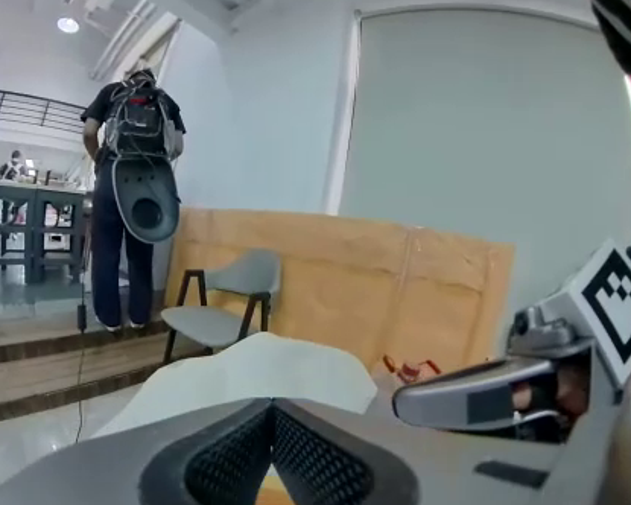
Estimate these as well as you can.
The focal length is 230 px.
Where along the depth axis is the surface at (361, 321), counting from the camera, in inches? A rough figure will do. 40
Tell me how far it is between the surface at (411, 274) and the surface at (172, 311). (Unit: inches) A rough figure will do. 42
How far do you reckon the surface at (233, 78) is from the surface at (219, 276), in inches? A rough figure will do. 62
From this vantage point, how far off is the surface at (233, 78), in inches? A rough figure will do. 61
